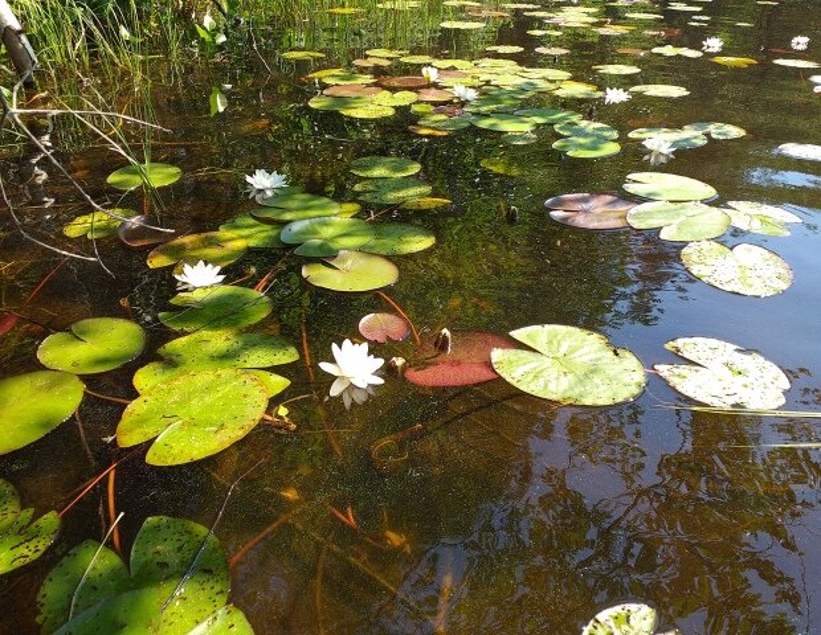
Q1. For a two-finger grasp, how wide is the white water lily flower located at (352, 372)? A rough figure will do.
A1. Around 9 cm.

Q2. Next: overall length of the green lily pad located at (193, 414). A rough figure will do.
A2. Around 22 cm.

